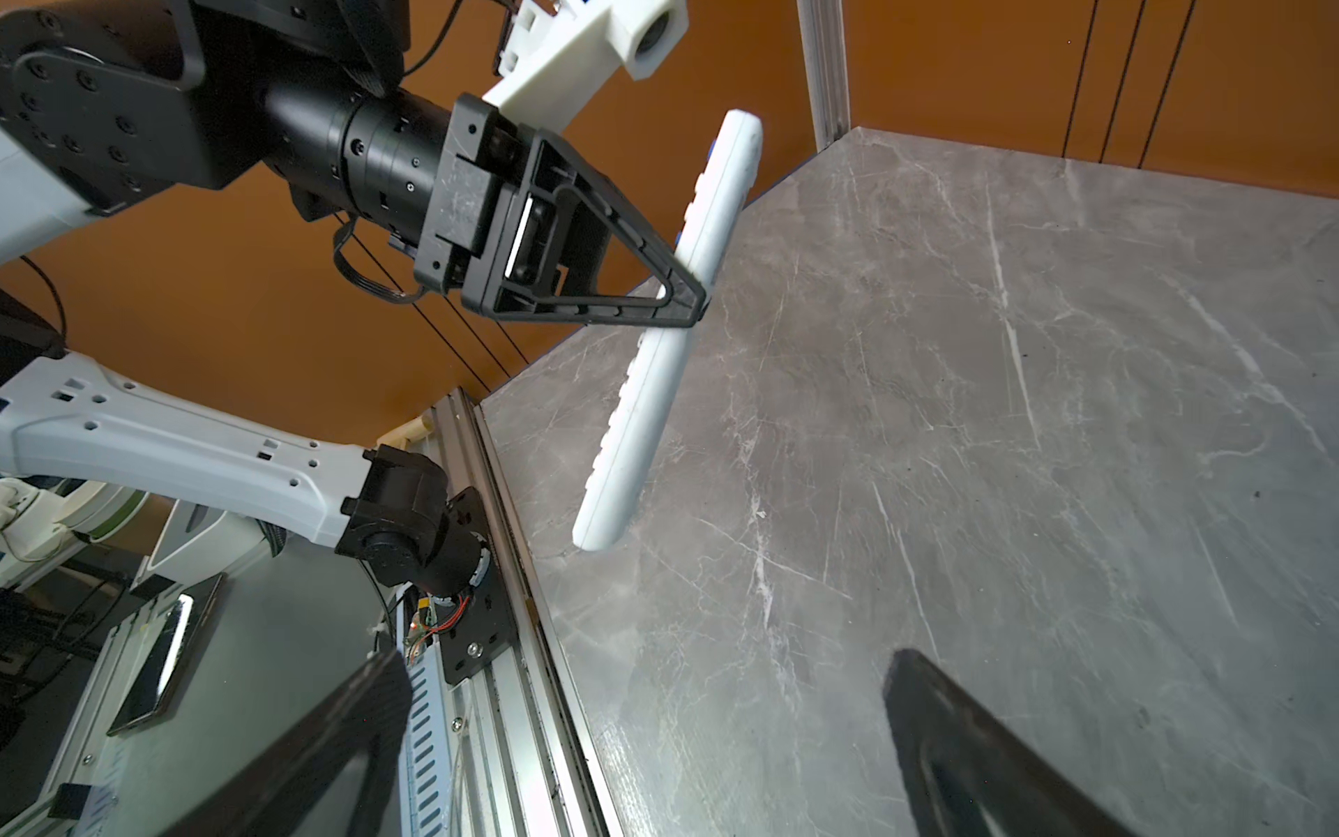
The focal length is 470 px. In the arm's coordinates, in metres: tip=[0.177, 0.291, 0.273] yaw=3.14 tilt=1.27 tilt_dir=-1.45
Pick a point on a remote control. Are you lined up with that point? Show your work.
Remote control: at (653, 406)
Going straight down, the gripper lands at: (820, 818)
Error right in the image ≈ -0.013 m
Error up in the image ≈ 0.111 m
Image right, in the arm's axes = (cos(yaw), sin(yaw)) = (cos(3.14), sin(3.14)) = (-1.000, 0.002)
Image up, in the arm's axes = (-sin(yaw), cos(yaw)) = (-0.002, -1.000)
Move = error right × image right + error up × image up = -0.013 × (-1.000, 0.002) + 0.111 × (-0.002, -1.000) = (0.013, -0.111) m
Goal = tip + move = (0.177, 0.291) + (0.013, -0.111) = (0.190, 0.180) m
Length of the move = √(0.013² + (-0.111)²) = 0.112 m
Lined up (within 0.02 m)? 0.112 ≥ 0.02, so no
